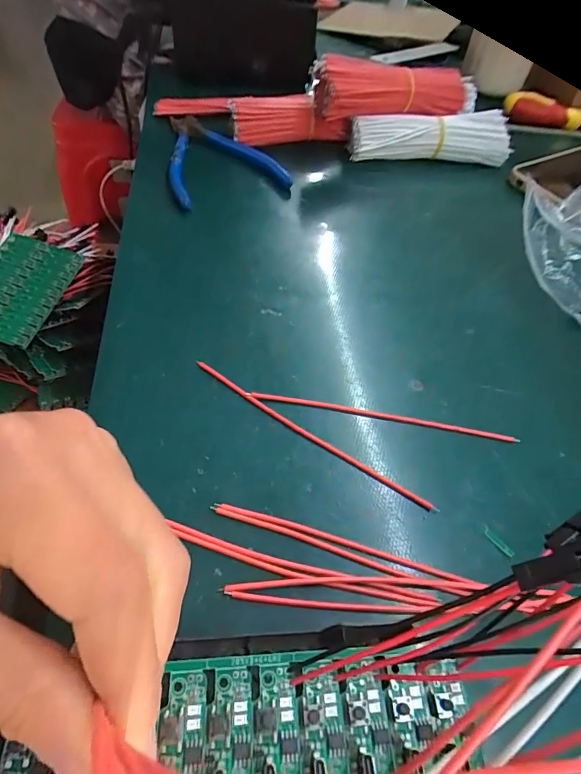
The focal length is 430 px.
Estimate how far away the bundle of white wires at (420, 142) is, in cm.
39.8
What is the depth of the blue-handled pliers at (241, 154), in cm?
38.8
